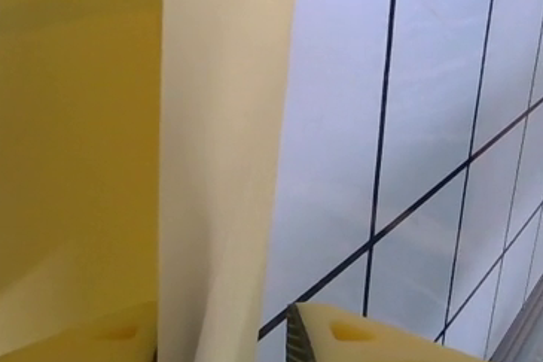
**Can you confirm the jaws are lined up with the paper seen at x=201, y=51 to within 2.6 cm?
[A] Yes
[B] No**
B

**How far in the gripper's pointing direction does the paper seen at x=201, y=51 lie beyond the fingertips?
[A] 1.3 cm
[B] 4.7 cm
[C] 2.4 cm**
C

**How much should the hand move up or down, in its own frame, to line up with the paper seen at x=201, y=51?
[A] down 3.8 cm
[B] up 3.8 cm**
B

